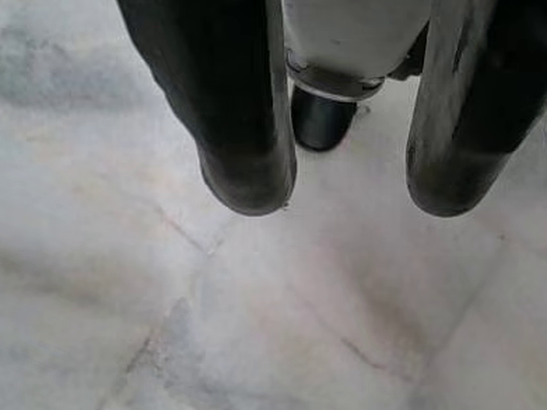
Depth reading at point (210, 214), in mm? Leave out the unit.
636
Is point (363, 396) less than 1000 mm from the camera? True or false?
True.
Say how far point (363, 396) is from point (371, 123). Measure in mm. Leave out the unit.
307
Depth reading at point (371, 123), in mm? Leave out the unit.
639
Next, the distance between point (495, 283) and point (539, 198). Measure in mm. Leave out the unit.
112
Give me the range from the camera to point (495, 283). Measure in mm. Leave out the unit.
620
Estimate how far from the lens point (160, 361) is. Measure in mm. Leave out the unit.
625
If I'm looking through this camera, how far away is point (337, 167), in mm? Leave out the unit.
636
